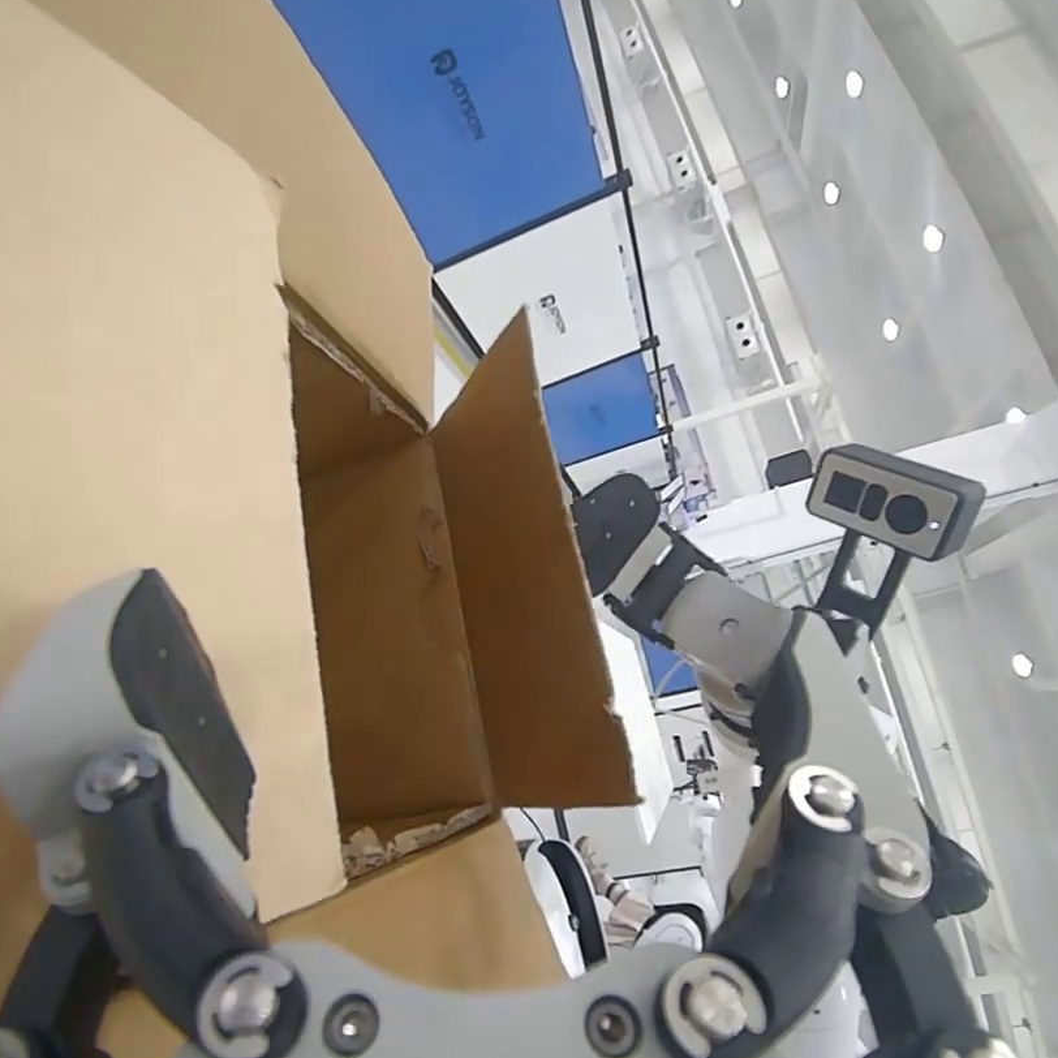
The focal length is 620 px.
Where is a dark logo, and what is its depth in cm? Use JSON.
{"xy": [442, 59], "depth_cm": 213.5}
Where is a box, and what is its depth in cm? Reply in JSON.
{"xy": [1, 202], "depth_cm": 13.4}
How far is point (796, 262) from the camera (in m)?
5.754
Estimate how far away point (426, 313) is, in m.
0.400
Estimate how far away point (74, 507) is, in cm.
13.6
